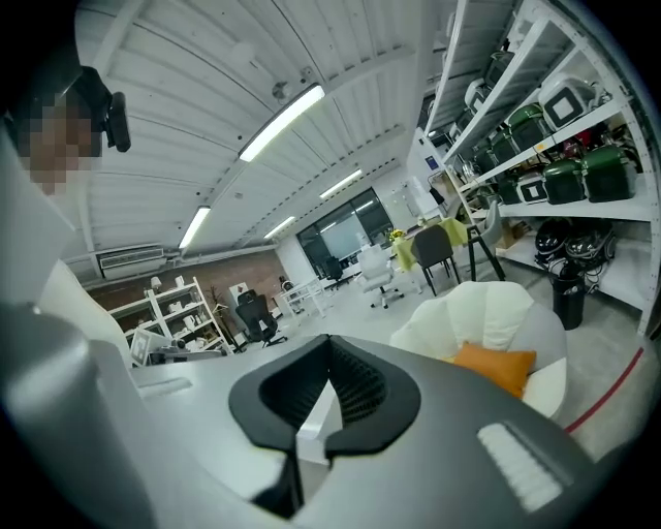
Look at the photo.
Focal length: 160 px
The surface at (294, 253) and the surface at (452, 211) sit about 14.9 ft from each other.
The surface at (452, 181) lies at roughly 5.1 ft from the camera.
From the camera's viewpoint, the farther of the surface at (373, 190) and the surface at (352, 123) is the surface at (373, 190).
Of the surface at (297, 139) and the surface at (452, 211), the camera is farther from the surface at (452, 211).
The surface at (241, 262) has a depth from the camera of 15.1 ft.
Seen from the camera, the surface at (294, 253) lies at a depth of 14.9 ft.
